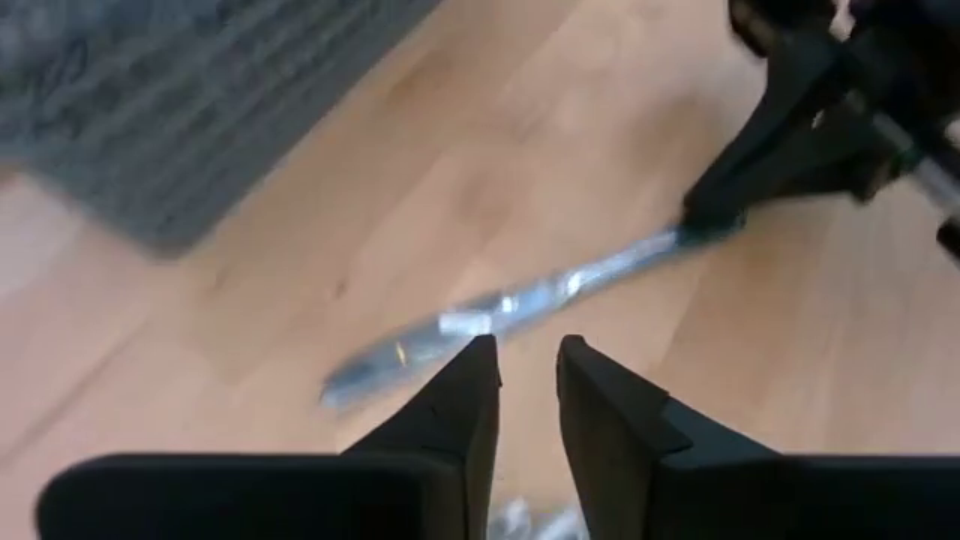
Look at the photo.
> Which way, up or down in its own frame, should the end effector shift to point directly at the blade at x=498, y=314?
Down.
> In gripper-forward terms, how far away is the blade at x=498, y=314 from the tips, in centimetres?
9.5 centimetres forward.
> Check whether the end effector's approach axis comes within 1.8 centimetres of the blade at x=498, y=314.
nope
